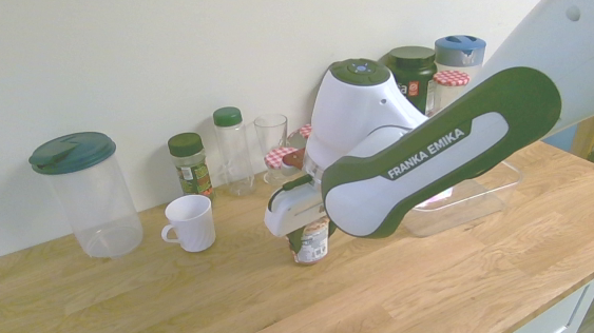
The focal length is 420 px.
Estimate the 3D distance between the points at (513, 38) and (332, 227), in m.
0.455
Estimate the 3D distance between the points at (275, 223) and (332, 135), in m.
0.162
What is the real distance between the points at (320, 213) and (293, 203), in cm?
8.0
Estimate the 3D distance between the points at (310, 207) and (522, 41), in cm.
36.0
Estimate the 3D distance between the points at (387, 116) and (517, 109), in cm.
18.2
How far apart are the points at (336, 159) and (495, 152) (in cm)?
23.4
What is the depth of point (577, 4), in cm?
29.3
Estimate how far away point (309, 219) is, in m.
0.636
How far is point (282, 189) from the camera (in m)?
0.559
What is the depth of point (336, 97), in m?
0.473
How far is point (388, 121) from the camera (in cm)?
48.0
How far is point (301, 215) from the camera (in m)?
0.609
